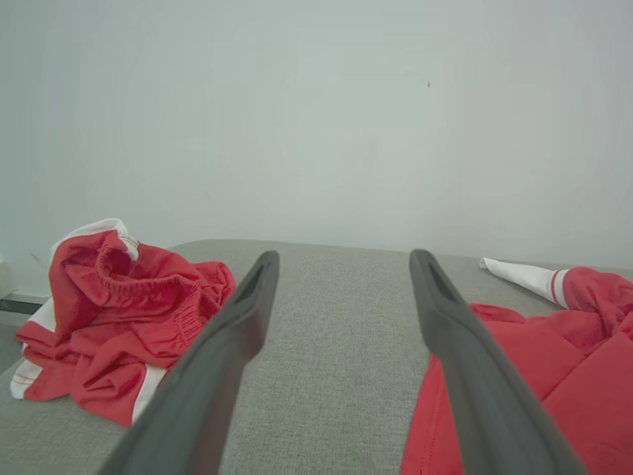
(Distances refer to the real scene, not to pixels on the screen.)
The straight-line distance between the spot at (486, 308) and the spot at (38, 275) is 98.0 cm.
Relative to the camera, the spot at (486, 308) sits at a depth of 29.4 cm.
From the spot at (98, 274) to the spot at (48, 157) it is 61.6 cm.
